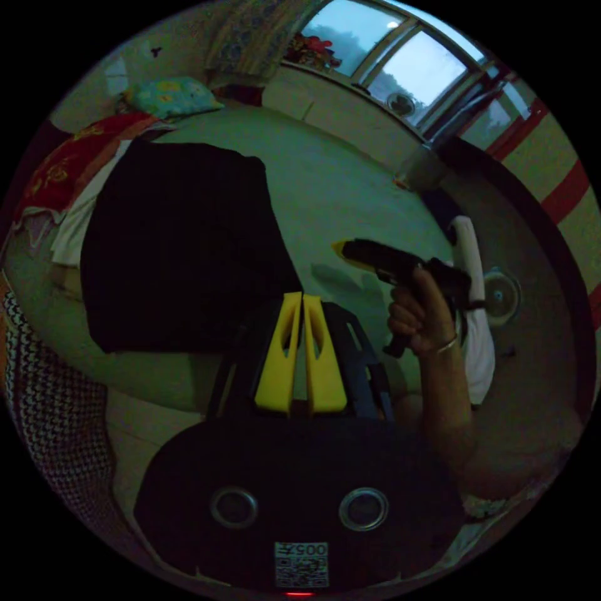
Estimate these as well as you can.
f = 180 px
quick q: the spot at pixel (354, 441) under 1.2 inches from the cam? (yes/no) No.
What distance is the spot at pixel (384, 295) from the camera at? 19.6 inches.
What is the true 3D distance from the spot at pixel (384, 295) to the spot at pixel (314, 283)? 9.1 inches.
Find the depth of the spot at pixel (314, 283). 16.3 inches.
please estimate depth for the spot at pixel (327, 431) 1.9 inches.
Find the real distance, not the image one, between the spot at pixel (327, 431) and the spot at pixel (308, 274). 15.2 inches.
